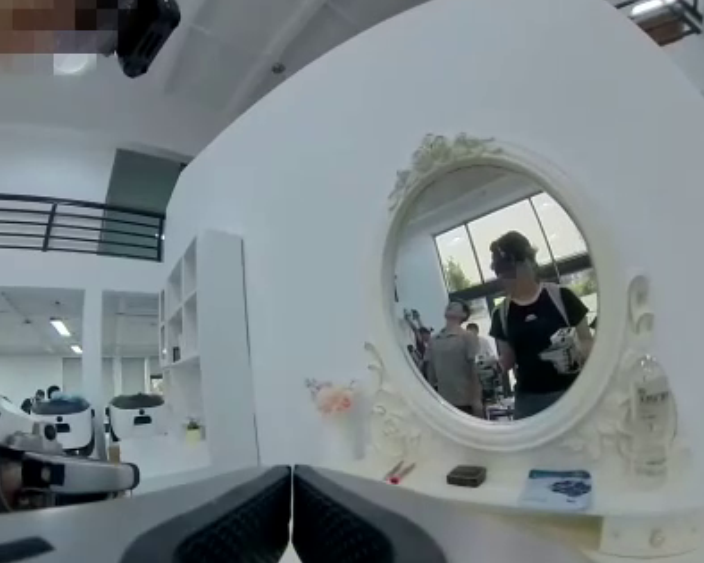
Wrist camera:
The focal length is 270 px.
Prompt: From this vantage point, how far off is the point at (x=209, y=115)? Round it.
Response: 412 centimetres

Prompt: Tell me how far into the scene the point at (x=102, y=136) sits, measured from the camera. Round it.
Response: 294 centimetres

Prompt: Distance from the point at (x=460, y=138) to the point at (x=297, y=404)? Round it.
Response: 97 centimetres

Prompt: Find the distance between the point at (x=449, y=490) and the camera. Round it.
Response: 41 centimetres

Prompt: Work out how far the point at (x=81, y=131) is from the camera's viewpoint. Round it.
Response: 264 centimetres

